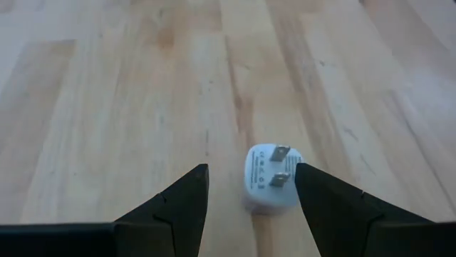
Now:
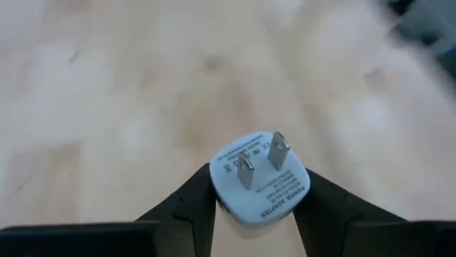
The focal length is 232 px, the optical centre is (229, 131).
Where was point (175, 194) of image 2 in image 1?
on the gripper
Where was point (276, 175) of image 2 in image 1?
moved
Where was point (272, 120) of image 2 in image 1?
[245, 25]
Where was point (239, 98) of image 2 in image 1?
[218, 9]
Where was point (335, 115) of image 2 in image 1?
[313, 23]
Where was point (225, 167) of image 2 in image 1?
moved
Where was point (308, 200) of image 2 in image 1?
on the gripper
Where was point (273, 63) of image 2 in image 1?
out of view
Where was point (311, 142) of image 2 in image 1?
[280, 43]
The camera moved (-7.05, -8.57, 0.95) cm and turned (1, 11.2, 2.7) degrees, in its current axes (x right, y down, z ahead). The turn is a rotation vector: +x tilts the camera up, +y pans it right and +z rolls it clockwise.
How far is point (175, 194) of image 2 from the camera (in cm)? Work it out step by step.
Match in image 1: it moves with the camera, so can't triangulate
Depth ≈ 7.4 cm
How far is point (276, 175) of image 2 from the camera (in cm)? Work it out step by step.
Match in image 1: it moved, so can't triangulate
Depth ≈ 7.9 cm
